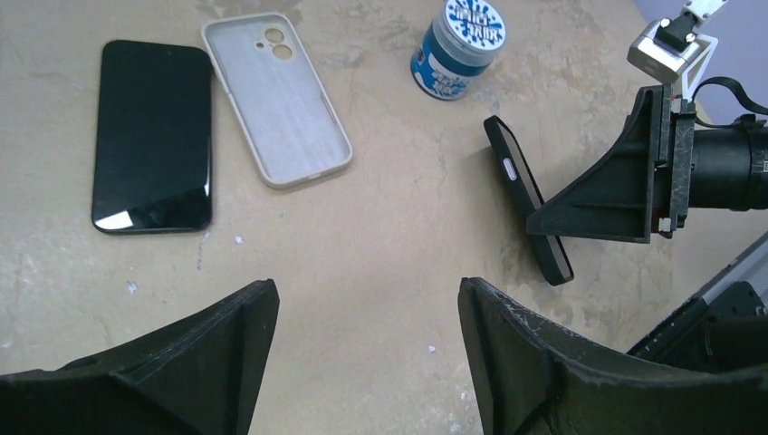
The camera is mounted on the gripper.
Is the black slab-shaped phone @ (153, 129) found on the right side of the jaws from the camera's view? no
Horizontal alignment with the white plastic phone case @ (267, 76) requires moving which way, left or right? left
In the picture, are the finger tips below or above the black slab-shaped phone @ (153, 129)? below
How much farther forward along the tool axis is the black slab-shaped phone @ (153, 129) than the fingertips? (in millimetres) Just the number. 150
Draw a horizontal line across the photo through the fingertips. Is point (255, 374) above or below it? below
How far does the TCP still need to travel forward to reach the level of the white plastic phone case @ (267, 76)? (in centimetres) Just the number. 22
